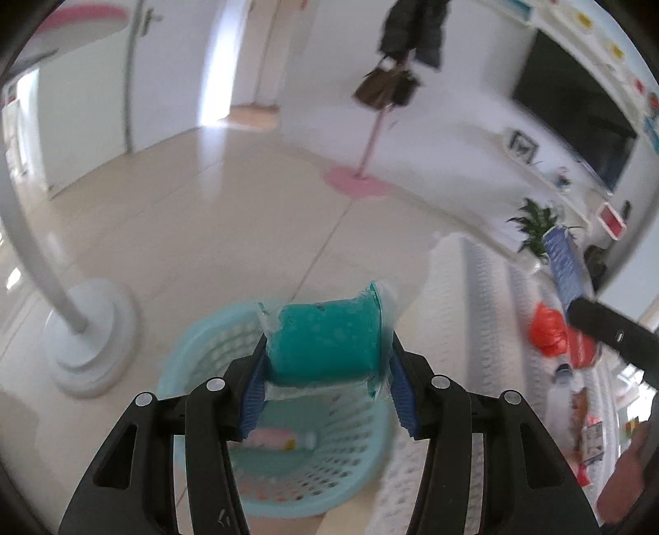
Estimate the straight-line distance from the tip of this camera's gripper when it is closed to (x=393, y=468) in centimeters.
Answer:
17.1

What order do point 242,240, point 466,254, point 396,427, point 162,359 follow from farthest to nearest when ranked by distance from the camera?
point 242,240, point 162,359, point 466,254, point 396,427

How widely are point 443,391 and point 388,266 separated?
94.1cm

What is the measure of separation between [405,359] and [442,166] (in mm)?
1635

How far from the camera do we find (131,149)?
113.9 centimetres

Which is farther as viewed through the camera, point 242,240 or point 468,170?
point 468,170

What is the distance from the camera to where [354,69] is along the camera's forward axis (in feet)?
3.824

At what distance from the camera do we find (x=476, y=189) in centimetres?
139.1

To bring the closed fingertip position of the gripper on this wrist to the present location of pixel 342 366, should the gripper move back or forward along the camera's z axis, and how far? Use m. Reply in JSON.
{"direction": "back", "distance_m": 0.037}

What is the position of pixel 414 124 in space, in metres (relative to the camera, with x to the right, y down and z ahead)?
(0.515, -0.902, 1.293)

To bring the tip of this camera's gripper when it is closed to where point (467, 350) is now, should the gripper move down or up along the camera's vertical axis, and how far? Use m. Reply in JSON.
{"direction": "down", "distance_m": 0.061}

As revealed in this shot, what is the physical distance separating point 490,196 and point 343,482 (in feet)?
5.689

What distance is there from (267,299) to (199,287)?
0.210m

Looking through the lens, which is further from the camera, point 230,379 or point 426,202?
point 426,202

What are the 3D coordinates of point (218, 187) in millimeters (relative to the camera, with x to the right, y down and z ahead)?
(-530, -407, 1083)

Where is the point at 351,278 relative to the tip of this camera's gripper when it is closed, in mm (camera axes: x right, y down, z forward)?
(74, -15, 748)

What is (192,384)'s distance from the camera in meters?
0.280

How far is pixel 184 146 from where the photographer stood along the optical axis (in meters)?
1.347

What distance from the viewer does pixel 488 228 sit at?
1.515 metres

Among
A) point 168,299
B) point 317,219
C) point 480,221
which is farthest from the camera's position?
point 480,221

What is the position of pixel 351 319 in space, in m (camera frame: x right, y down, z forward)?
(0.009, 0.019, 0.102)

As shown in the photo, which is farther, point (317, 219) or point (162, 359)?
point (317, 219)

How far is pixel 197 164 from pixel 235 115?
1353mm

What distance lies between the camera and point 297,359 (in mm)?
93

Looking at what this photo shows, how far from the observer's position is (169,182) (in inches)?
40.30

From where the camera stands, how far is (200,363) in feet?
0.968

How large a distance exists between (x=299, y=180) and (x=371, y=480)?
1.339 meters
